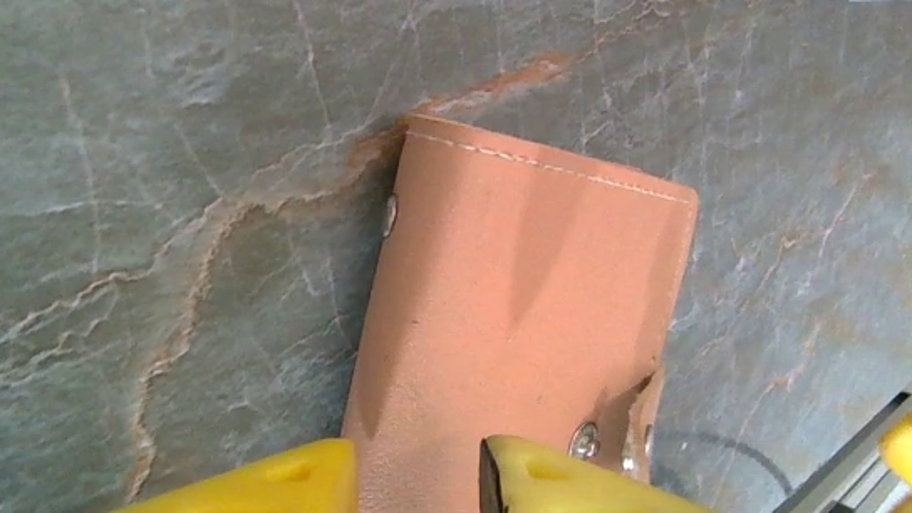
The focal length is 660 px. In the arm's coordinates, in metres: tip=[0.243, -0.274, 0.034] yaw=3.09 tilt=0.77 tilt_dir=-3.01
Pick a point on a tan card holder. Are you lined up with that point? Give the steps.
Tan card holder: at (532, 260)
Spot straight below the gripper: (387, 451)
Gap right in the image ≈ 0.027 m
Gap up in the image ≈ 0.024 m
Image right, in the arm's axes = (cos(yaw), sin(yaw)) = (cos(3.09), sin(3.09)) = (-0.999, 0.052)
Image up, in the arm's axes = (-sin(yaw), cos(yaw)) = (-0.052, -0.999)
Move = gap right × image right + gap up × image up = 0.027 × (-0.999, 0.052) + 0.024 × (-0.052, -0.999) = (-0.028, -0.023) m
New position = tip + move = (0.243, -0.274) + (-0.028, -0.023) = (0.215, -0.297) m
Length of the move = √((-0.028)² + (-0.023)²) = 0.036 m
Lined up (within 0.02 m)? 0.036 ≥ 0.02, so no
